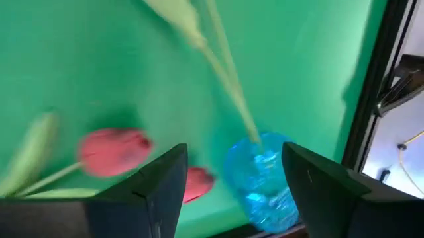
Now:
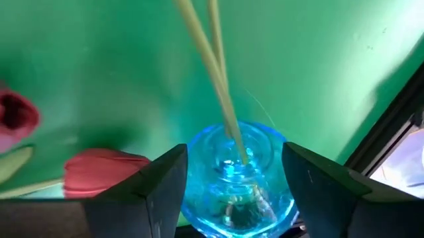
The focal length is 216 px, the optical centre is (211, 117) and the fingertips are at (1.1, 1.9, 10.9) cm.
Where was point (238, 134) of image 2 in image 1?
[258, 138]
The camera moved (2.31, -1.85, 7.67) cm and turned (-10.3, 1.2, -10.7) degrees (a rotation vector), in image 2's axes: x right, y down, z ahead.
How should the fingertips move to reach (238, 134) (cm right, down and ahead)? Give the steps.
Match in image 1: (258, 138)
Lens distortion: small
Corrected for the turn = (258, 138) rotated by (10.3, -1.2, 10.7) degrees = (252, 107)
Disparity in y = 107 − 134 = -27 px
Pixels from centre = 107 − 117 = -10 px
Depth = (focal length × move down − pixels from centre × move ahead) / disparity = (216 × (-1.85) − (-10) × 7.67) / (-27) = (-399.6 − (-76.7)) / (-27) = -322.9 / (-27) = 12.0 cm
Right of the camera = (x − centre x) × depth / focal length = (238 − 211) × 12.0 / 216 = 1.5 cm
Down from the camera = (y − centre y) × depth / focal length = (134 − 117) × 12.0 / 216 = 0.9 cm
Offset = (right, down, depth) − fingertips = (1.5, 0.9, 12.0) − (1.1, 1.9, 10.9) = (0.4, -1.0, 1.1) cm
If I closed now, would that point be between the fingertips? maybe
